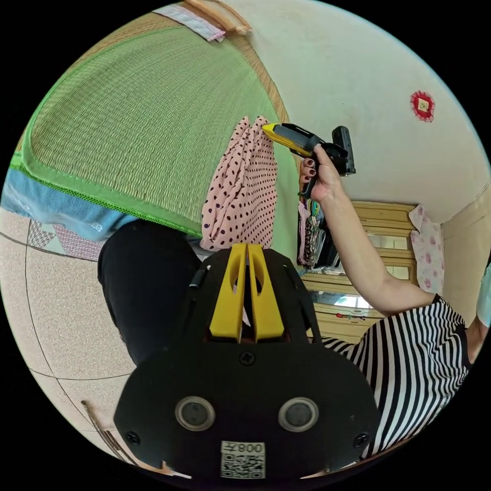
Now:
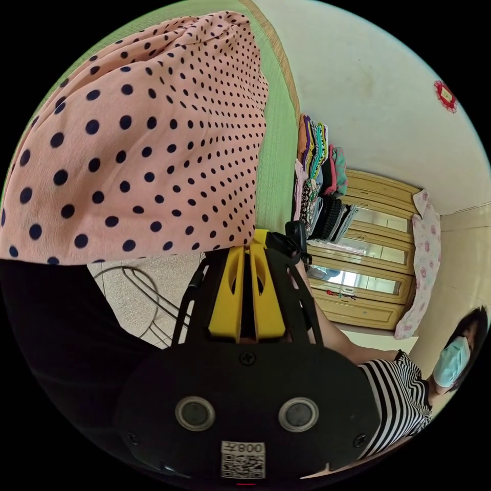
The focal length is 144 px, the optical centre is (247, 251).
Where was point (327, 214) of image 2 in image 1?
[329, 243]
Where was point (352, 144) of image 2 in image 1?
[346, 179]
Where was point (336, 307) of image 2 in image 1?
[345, 329]
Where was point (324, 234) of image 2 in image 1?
[328, 261]
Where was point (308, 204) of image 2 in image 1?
[311, 237]
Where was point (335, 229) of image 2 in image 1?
[338, 255]
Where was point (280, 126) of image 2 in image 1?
[284, 182]
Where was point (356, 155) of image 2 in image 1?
[351, 188]
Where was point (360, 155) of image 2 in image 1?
[355, 186]
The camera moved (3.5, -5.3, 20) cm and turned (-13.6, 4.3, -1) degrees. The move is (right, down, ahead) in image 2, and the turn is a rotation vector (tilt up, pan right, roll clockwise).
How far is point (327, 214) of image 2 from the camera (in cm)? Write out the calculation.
Match in image 1: (329, 243)
Lens distortion: too large to triangulate
Depth ≈ 116.3 cm
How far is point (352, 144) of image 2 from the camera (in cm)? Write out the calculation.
Match in image 1: (346, 179)
Lens distortion: too large to triangulate
Depth ≈ 92.6 cm
